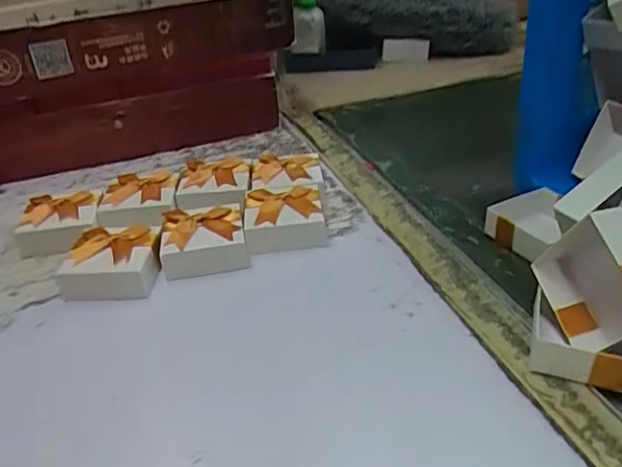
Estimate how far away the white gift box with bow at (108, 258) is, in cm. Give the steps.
Endpoints: (57, 270), (159, 270)
Actual span ≈ 8.8 cm
Apparent span = 159 - 57 = 102 px
Focal length ≈ 590 px
Depth = focal length · actual span / apparent span = 590 · 8.8 / 102 = 50.9 cm
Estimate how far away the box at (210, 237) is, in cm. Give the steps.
Endpoints: (159, 248), (244, 236)
Actual span ≈ 7.6 cm
Apparent span = √((244 - 159)² + (248 - 236)²) = 86 px
Depth = focal length · actual span / apparent span = 590 · 7.6 / 86 = 52.1 cm
